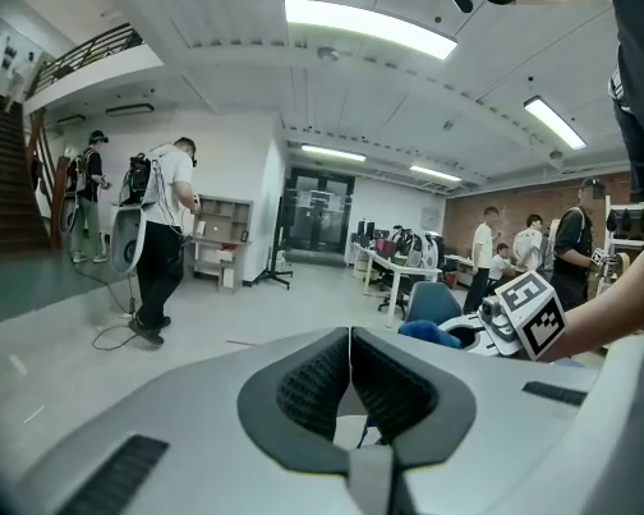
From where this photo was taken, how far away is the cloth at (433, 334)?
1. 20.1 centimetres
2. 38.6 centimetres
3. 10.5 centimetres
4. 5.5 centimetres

1. 20.1 centimetres

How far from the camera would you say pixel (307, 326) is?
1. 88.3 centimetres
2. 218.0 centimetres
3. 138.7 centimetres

2. 218.0 centimetres

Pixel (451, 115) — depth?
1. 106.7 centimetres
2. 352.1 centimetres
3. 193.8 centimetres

3. 193.8 centimetres

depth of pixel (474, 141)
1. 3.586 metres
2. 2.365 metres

2. 2.365 metres

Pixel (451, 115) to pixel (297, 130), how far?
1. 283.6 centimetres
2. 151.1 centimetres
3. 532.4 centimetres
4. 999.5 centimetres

1. 283.6 centimetres

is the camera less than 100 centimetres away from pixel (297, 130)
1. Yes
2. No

2. No

